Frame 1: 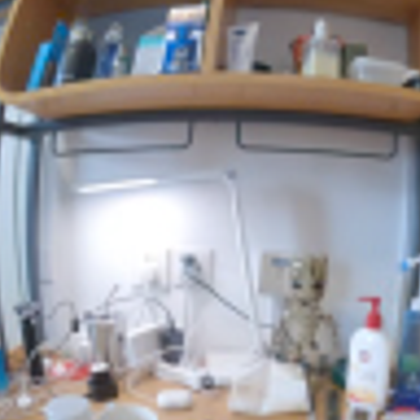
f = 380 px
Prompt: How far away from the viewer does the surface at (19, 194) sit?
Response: 85.5 centimetres

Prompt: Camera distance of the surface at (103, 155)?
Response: 84.4 centimetres

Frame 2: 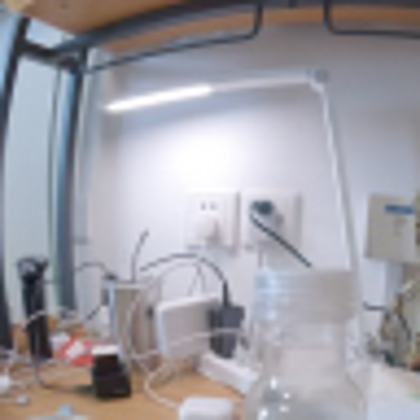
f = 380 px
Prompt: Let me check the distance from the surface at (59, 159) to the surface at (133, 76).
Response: 20.5 centimetres

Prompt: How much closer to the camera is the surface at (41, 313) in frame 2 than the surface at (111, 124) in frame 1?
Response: 19.8 centimetres

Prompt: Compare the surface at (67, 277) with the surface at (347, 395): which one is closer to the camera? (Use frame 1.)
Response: the surface at (347, 395)

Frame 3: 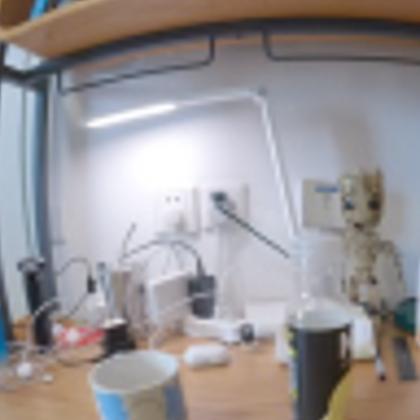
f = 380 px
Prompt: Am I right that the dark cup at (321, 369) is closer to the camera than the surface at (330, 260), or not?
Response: yes

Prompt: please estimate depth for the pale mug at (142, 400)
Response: 27.2 centimetres

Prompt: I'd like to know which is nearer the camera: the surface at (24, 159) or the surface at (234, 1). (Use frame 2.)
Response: the surface at (234, 1)

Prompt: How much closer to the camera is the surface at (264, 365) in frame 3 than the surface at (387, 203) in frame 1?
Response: 29.5 centimetres

